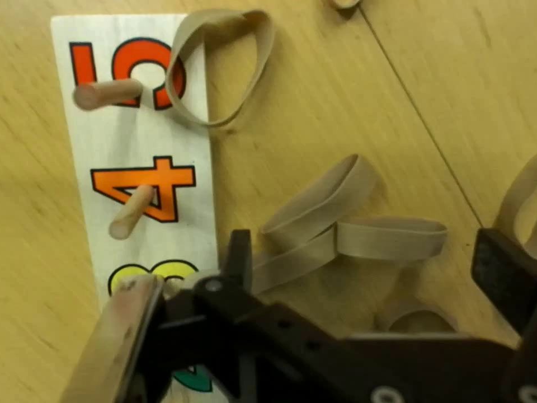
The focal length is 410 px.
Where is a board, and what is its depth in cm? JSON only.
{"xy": [133, 149], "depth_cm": 16.2}
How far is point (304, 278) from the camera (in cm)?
19.9
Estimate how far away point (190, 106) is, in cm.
15.9
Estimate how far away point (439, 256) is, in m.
0.202
